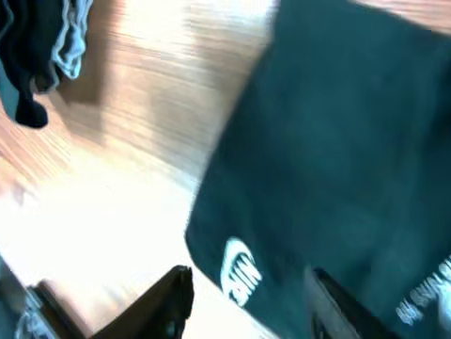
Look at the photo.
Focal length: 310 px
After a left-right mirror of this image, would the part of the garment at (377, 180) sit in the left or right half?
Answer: Left
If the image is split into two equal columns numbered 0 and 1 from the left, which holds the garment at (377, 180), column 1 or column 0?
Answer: Column 1
